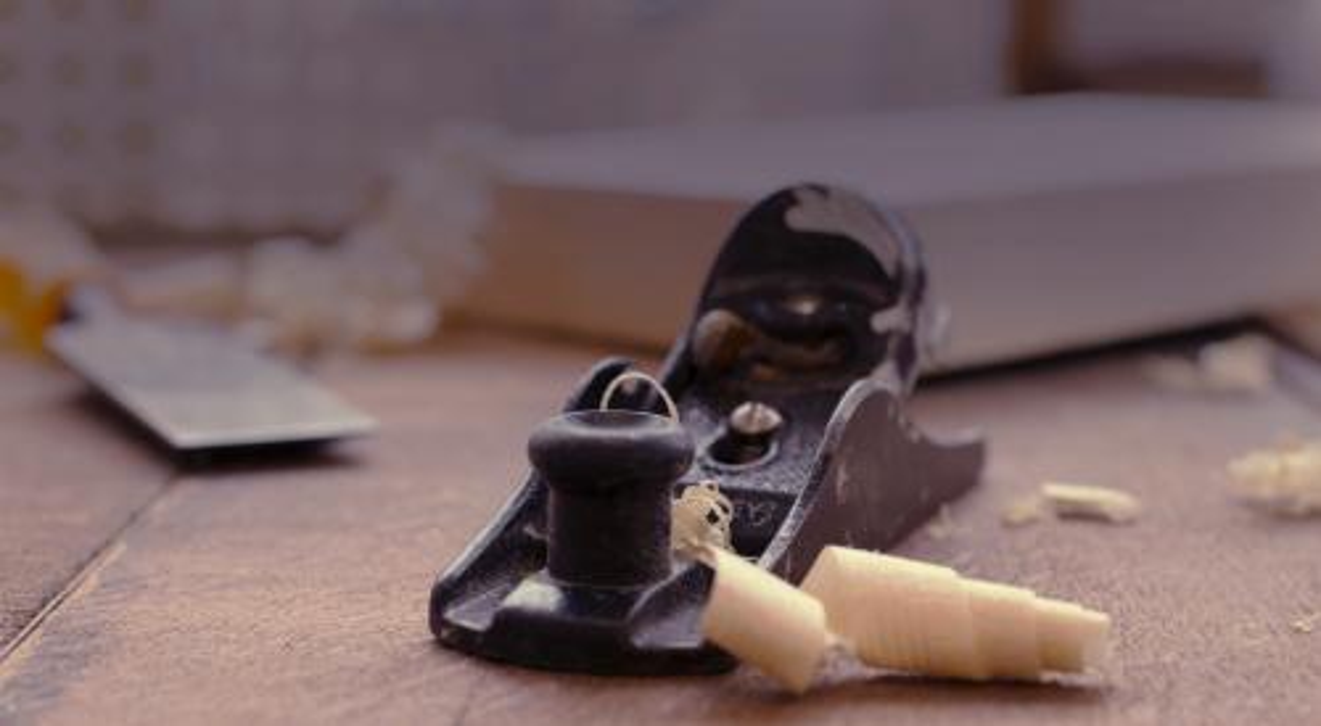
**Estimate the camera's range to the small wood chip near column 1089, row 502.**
I'd estimate 0.612 metres.

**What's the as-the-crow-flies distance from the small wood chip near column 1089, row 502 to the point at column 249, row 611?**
roughly 0.179 metres

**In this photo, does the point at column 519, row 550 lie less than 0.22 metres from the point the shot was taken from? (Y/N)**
N

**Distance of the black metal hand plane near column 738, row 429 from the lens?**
0.565 metres.

